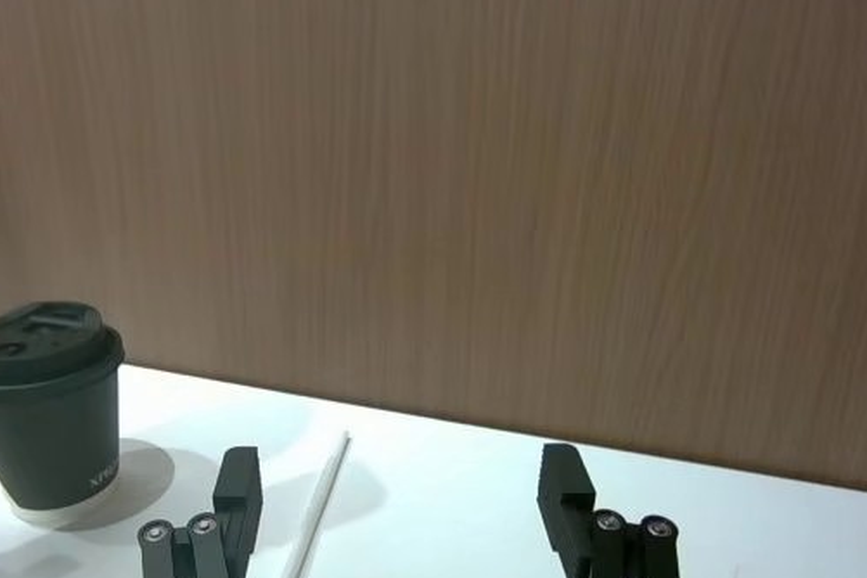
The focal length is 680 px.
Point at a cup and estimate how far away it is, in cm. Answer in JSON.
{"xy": [33, 372], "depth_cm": 34.1}
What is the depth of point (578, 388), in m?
0.456
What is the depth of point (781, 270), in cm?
38.7
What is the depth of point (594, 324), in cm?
43.7
